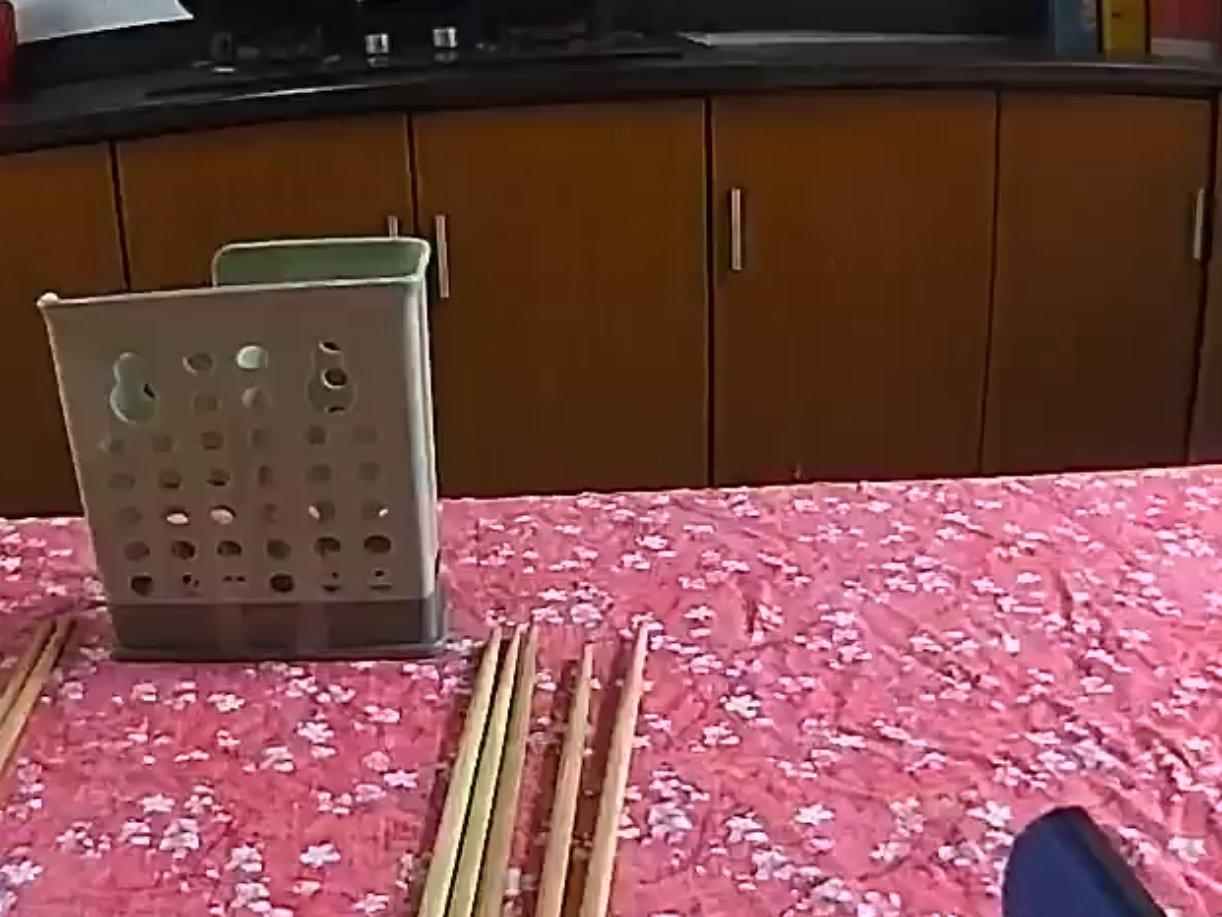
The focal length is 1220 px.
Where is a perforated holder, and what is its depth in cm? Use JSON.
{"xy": [248, 424], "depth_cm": 41.3}
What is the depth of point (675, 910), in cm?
31.6
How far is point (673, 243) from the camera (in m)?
1.555
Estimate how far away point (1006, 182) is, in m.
1.551
